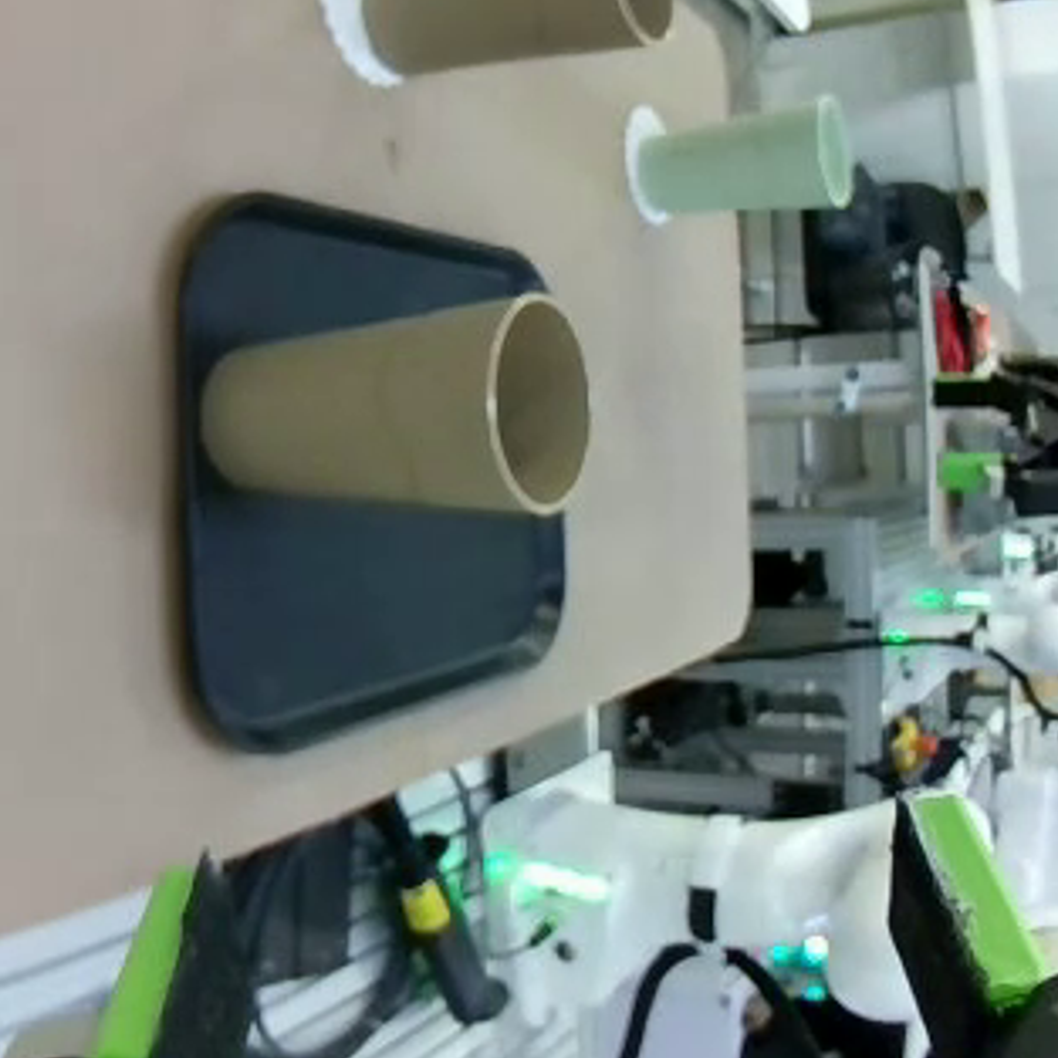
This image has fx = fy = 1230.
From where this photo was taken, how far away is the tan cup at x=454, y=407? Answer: approx. 17.9 in
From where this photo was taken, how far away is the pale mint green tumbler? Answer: approx. 35.6 in
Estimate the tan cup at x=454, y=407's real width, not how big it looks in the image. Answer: approx. 2.8 in
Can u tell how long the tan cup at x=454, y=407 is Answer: approx. 6.6 in
